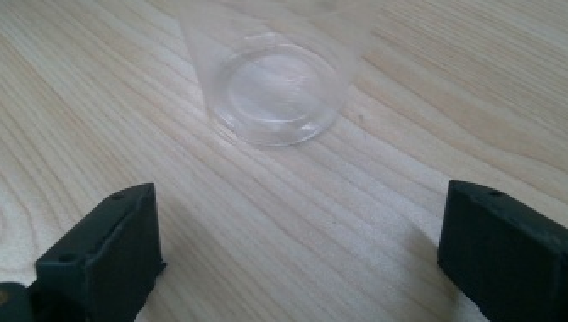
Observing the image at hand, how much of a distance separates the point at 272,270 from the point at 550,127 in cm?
10.5

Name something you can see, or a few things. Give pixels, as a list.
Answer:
- clear cup (275, 82)

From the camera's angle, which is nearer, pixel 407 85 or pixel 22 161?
pixel 22 161

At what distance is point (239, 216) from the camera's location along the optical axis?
0.350 feet

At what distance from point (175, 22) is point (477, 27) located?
0.400 ft

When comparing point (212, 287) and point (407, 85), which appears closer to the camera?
point (212, 287)

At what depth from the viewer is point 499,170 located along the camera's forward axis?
118mm

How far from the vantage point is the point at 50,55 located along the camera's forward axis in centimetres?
13.9

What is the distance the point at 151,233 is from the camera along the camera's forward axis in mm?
81

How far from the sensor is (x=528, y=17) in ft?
0.515

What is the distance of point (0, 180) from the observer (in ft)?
0.362

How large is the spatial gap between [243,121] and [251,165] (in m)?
0.015

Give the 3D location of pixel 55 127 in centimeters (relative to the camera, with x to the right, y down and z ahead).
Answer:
(-7.8, -1.1, 12.2)

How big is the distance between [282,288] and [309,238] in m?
0.016

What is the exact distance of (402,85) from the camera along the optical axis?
0.444 feet

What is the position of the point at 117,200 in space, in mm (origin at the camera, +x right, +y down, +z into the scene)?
(-35, 8, 76)

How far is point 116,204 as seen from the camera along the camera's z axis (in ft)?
0.243

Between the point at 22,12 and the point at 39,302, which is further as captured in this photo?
the point at 22,12
